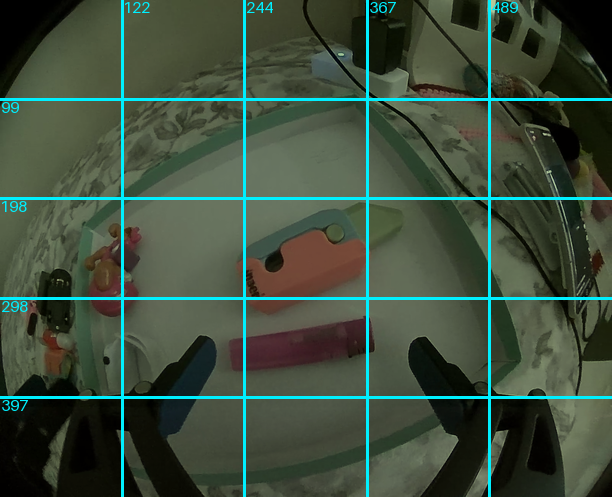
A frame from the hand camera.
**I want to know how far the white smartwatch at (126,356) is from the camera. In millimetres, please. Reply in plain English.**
Roughly 130 millimeters from the viewpoint.

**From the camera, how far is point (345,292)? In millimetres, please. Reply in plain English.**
Approximately 138 millimeters.

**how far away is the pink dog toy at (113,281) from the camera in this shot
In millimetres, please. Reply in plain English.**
It's roughly 127 millimeters from the lens.

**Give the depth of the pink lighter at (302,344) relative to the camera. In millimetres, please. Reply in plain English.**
It's 122 millimeters away.

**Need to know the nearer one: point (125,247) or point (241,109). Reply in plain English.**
Point (125,247), by the look of it.

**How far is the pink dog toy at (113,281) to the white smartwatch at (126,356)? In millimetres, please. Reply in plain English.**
Best guess: 57 millimeters.

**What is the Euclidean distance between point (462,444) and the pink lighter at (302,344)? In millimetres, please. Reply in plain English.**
I'd say 93 millimeters.

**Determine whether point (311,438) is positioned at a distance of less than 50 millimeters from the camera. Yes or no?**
no

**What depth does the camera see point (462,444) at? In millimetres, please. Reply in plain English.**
Around 42 millimeters.

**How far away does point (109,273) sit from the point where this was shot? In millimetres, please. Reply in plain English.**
Roughly 125 millimeters.

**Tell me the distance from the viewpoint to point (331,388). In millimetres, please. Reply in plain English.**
Approximately 122 millimeters.

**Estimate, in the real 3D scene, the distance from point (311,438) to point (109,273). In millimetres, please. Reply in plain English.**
My estimate is 176 millimeters.

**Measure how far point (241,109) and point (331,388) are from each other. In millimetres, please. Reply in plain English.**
Roughly 280 millimeters in a straight line.

